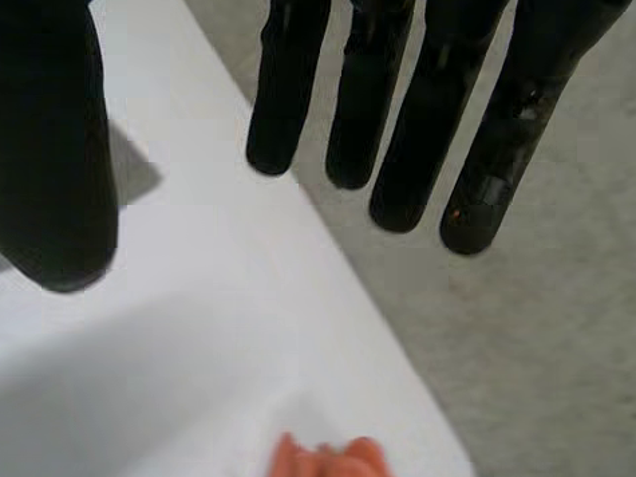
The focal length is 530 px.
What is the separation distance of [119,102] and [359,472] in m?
0.394

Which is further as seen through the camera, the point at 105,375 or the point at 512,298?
the point at 512,298

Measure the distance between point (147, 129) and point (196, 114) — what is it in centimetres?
10.4

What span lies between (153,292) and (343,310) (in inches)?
11.47

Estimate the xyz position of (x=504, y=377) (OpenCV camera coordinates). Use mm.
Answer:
(236, 176, 671)

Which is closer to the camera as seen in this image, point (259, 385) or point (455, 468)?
point (259, 385)

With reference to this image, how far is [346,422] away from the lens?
0.515m

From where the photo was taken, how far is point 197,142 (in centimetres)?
58.0

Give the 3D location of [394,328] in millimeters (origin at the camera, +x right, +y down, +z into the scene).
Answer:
(104, 124, 721)

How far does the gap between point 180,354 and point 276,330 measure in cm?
13.1

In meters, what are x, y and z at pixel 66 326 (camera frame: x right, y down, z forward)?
(-0.161, 0.056, 0.328)

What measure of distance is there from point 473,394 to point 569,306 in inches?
6.60

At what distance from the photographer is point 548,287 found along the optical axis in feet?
2.079

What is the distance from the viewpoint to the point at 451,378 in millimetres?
699

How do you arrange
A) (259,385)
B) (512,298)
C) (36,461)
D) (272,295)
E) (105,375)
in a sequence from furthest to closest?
(512,298) → (272,295) → (259,385) → (105,375) → (36,461)

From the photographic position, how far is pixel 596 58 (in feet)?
1.899

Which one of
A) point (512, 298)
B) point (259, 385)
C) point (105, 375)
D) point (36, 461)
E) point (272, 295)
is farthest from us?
point (512, 298)

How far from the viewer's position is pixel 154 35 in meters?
0.636

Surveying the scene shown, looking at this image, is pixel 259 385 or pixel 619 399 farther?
pixel 619 399

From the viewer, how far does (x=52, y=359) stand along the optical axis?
1.012ft

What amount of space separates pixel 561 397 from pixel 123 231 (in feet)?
1.793

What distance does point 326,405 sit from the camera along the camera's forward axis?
1.656ft

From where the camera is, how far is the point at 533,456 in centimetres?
67.1
